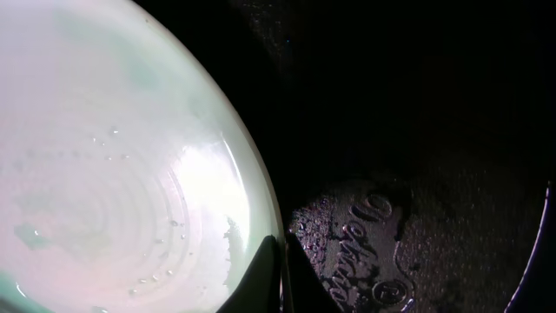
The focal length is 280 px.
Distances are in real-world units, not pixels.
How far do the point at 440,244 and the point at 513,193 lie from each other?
0.096 feet

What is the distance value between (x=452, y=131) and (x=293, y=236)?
59mm

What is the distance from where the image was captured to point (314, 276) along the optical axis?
0.066 m

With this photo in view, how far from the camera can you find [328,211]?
0.105 metres

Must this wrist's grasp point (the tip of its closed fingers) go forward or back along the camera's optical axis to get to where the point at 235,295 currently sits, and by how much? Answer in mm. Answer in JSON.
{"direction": "back", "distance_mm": 36}

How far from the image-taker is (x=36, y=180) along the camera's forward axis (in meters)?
0.114

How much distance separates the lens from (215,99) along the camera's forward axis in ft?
0.295

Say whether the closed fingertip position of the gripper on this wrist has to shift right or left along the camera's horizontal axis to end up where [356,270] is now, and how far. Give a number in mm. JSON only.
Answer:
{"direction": "right", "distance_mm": 33}

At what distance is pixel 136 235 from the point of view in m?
0.114

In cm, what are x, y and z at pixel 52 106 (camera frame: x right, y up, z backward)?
(-8.0, 1.8, -10.1)

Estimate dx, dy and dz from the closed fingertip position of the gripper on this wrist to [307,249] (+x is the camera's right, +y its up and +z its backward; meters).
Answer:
(0.013, -0.003, -0.019)

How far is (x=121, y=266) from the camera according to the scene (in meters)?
0.122

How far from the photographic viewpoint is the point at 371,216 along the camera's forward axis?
0.337 ft

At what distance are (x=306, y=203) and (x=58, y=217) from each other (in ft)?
0.345

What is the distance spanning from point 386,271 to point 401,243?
0.050 feet

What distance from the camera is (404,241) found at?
0.105 metres

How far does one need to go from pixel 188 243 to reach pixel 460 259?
10.3 cm

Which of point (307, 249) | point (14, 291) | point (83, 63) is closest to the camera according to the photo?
point (83, 63)

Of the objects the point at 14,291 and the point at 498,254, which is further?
the point at 14,291

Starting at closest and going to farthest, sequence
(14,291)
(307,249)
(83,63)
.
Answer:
(83,63)
(307,249)
(14,291)

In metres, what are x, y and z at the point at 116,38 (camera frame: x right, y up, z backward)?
(-0.050, 0.036, -0.087)

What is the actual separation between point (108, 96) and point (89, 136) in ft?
0.060

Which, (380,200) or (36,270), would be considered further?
(36,270)

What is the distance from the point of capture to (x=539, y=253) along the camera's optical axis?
0.321ft

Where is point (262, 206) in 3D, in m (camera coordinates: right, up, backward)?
(-0.005, -0.018, -0.101)

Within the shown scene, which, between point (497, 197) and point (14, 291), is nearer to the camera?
point (497, 197)

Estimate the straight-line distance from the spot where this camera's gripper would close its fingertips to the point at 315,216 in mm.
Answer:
23
